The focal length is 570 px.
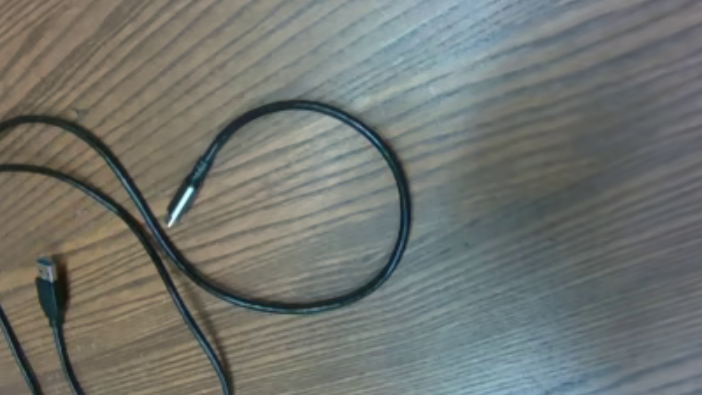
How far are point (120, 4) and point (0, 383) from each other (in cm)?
27.7

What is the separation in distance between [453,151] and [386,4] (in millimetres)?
74

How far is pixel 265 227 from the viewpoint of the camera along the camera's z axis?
11.91 inches

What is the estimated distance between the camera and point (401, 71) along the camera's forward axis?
0.273m

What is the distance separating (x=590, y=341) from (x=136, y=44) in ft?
0.892

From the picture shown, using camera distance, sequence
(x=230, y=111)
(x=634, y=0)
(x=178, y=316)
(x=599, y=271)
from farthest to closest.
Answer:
(x=178, y=316)
(x=230, y=111)
(x=599, y=271)
(x=634, y=0)

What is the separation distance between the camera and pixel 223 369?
1.070 feet

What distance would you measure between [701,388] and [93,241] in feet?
1.051

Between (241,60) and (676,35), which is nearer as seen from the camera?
(676,35)

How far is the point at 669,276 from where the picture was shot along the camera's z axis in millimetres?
268

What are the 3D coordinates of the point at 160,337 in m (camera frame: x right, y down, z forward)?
(-0.115, 0.085, 0.331)

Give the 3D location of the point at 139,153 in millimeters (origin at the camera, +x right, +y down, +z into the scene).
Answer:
(-119, -25, 309)

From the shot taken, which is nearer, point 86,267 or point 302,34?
point 302,34

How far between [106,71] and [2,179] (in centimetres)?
10.7

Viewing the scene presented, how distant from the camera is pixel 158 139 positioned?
30.6 centimetres

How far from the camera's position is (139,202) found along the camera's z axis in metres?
0.314

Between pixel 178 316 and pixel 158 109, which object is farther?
pixel 178 316

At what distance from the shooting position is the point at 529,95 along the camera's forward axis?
0.264 metres

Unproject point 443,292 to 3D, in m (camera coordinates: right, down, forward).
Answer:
(0.044, 0.047, 0.290)

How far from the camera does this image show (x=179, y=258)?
0.316m

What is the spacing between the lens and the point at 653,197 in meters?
0.263

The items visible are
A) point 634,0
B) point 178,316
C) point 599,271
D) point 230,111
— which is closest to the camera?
point 634,0

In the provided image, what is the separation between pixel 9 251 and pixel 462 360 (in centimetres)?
28.6
